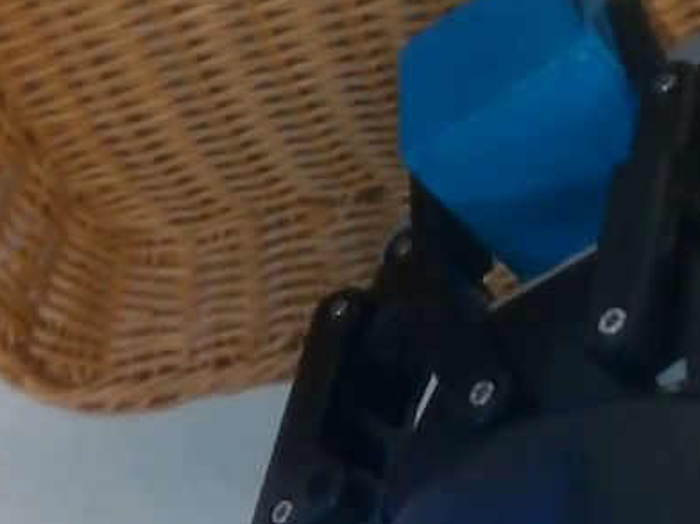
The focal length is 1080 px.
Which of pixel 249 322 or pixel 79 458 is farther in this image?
pixel 79 458

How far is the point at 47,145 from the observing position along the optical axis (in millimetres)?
348

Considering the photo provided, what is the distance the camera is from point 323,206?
35.8 centimetres

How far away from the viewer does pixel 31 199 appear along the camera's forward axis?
35.2 centimetres

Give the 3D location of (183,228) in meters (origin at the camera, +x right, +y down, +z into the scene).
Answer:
(-0.056, -0.011, 0.369)

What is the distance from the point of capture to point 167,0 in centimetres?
31.0

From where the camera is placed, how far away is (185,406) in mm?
452

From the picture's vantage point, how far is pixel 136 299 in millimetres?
371

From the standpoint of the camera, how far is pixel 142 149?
0.346 meters

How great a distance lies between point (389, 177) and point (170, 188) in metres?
0.071

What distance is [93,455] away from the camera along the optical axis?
1.561 ft

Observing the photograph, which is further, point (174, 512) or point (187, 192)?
point (174, 512)

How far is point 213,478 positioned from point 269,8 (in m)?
0.243

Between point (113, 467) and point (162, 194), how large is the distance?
0.172 meters

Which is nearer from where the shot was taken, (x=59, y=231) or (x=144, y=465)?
(x=59, y=231)

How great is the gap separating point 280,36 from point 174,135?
0.163 feet

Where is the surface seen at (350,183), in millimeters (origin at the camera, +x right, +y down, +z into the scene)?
(0, -26, 353)

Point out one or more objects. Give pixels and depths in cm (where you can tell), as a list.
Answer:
- basket floor (110,76): 32.9 cm
- blue cube (520,129)
